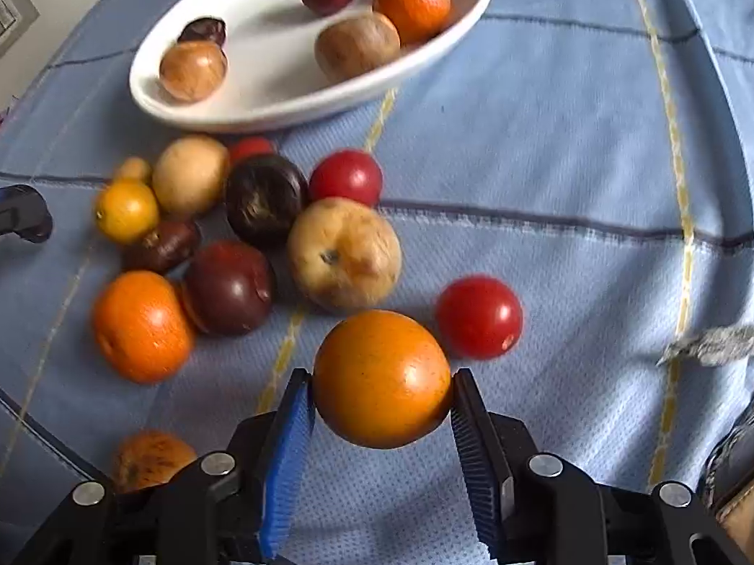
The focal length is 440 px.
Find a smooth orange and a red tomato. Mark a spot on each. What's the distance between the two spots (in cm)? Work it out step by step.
Smooth orange: pixel (379, 368), depth ≈ 10.7 cm
Red tomato: pixel (479, 316), depth ≈ 14.2 cm
Gap in the image plane ≈ 3.3 cm
Depth gap = 14.2 - 10.7 = 3.5 cm
Straight-line distance = sqrt(gap in the image plane^2 + depth gap^2) = sqrt(3.3^2 + 3.5^2) = 4.8 cm
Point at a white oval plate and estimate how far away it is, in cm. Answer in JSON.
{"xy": [275, 85], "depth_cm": 24.8}
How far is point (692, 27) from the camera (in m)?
0.213
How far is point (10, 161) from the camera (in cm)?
32.5
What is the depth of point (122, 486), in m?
0.133
